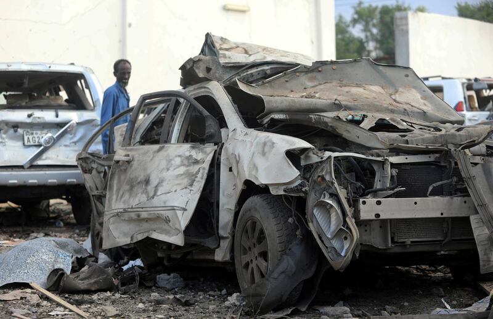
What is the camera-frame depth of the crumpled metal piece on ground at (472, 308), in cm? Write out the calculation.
Opposite edges: (431, 314), (489, 300)
Real size across the line of sight ≈ 37.6 cm
Size in pixels = √((489 - 431)² + (314 - 300)²) = 60 px
Focal length ≈ 760 px
Distance = focal length × real size / size in pixels = 760 × 37.6 / 60 = 476.3 cm
